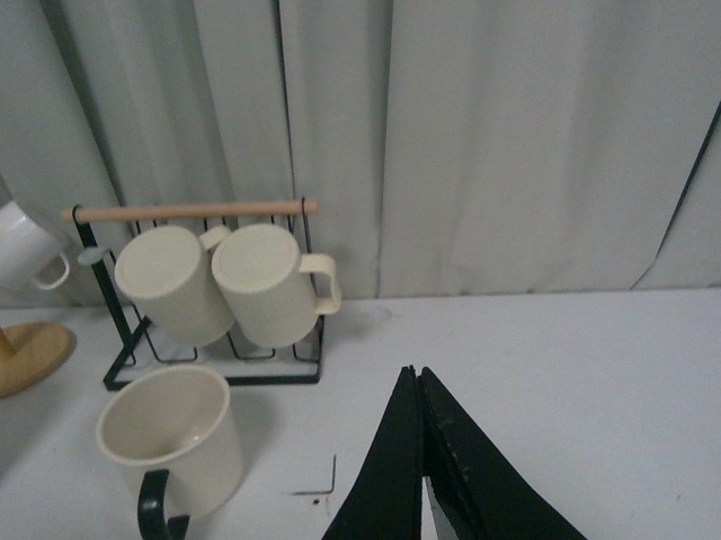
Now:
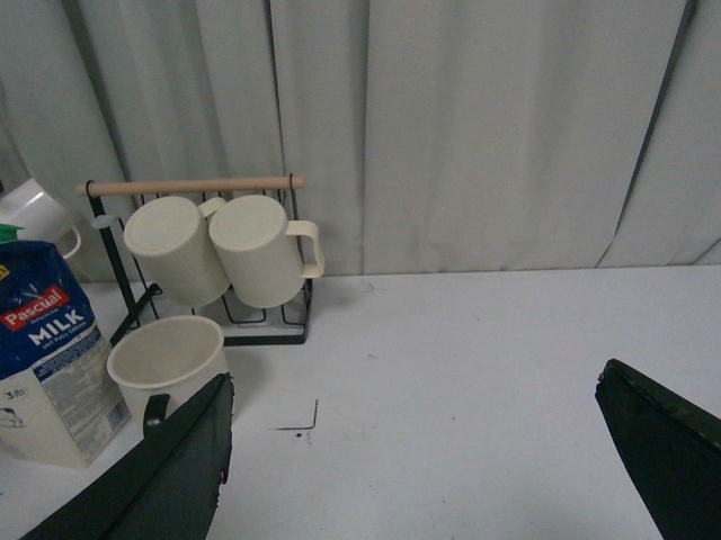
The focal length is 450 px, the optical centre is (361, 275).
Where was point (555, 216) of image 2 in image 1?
[593, 237]
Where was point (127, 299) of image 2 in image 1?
[122, 332]
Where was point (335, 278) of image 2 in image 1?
[348, 302]
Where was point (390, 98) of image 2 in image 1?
[414, 110]
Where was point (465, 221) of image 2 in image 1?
[493, 242]
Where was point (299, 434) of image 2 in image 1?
[316, 501]
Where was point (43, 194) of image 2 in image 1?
[25, 219]
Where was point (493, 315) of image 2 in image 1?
[525, 348]
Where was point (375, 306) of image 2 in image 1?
[394, 336]
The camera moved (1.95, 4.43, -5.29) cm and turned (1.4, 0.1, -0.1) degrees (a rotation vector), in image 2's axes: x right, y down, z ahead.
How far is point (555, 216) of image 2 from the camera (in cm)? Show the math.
In image 1: (593, 237)
Lens distortion: small
With the camera's turn undone = (593, 237) rotated by (-1.4, -0.1, 0.1) degrees = (592, 248)
Shift in x = 592 - 555 = 37 px
Pixels from centre = 592 - 361 = 231 px
Depth = (focal length * move right - pixels from centre * move ahead) / shift = (450 * 1.95 - 231 * (-5.29)) / 37 = (877.5 - (-1221.99)) / 37 = 2099.49 / 37 = 56.7 cm
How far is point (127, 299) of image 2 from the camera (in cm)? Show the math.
In image 1: (122, 332)
Lens distortion: small
With the camera's turn undone = (122, 332) rotated by (-1.4, -0.1, 0.1) degrees = (120, 343)
Shift in y = 343 - 299 = 44 px
Pixels from centre = 343 - 275 = 68 px
Depth = (focal length * move down - pixels from centre * move ahead) / shift = (450 * 4.43 - 68 * (-5.29)) / 44 = (1993.5 - (-359.72)) / 44 = 2353.22 / 44 = 53.5 cm
